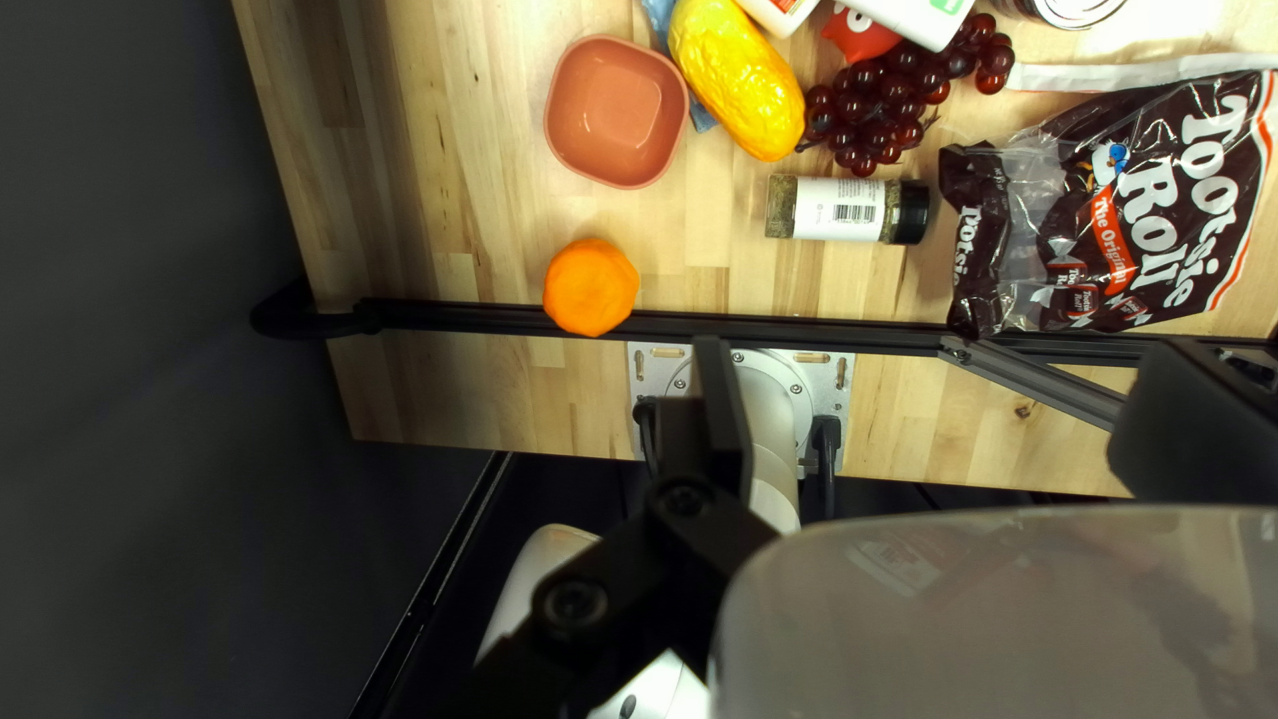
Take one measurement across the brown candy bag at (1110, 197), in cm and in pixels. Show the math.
Actual span: about 15.5 cm
Edges: (1095, 97), (1131, 326)
Span in pixels = sqrt((1131 - 1095)^2 + (326 - 97)^2) = 232 px
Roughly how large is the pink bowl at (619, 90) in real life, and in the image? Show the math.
Actual span: about 9.5 cm
Edges: (592, 179), (637, 45)
Span in pixels = sqrt((637 - 592)^2 + (179 - 45)^2) = 141 px
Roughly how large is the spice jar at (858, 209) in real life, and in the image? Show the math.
Actual span: about 10.6 cm
Edges: (767, 206), (928, 213)
Span in pixels = sqrt((928 - 767)^2 + (213 - 206)^2) = 161 px
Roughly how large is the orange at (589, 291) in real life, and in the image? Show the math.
Actual span: about 7.3 cm
Edges: (577, 334), (604, 240)
Span in pixels = sqrt((604 - 577)^2 + (334 - 240)^2) = 98 px
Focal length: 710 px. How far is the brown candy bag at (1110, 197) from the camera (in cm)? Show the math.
Depth = focal length * actual span / span in pixels = 710 * 15.5 / 232 = 47.4 cm
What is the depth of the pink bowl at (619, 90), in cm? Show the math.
Depth = focal length * actual span / span in pixels = 710 * 9.5 / 141 = 47.8 cm
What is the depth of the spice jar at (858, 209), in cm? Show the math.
Depth = focal length * actual span / span in pixels = 710 * 10.6 / 161 = 46.7 cm
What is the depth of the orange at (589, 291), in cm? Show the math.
Depth = focal length * actual span / span in pixels = 710 * 7.3 / 98 = 52.9 cm
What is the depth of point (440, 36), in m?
0.503
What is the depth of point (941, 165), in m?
0.467
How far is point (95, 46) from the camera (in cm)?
45.0
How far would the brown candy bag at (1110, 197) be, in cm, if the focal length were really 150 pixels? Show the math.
Depth = focal length * actual span / span in pixels = 150 * 15.5 / 232 = 10.0 cm
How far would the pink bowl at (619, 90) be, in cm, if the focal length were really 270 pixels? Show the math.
Depth = focal length * actual span / span in pixels = 270 * 9.5 / 141 = 18.2 cm
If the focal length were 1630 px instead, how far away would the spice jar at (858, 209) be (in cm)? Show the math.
Depth = focal length * actual span / span in pixels = 1630 * 10.6 / 161 = 107.3 cm
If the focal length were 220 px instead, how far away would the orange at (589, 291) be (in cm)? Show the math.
Depth = focal length * actual span / span in pixels = 220 * 7.3 / 98 = 16.4 cm
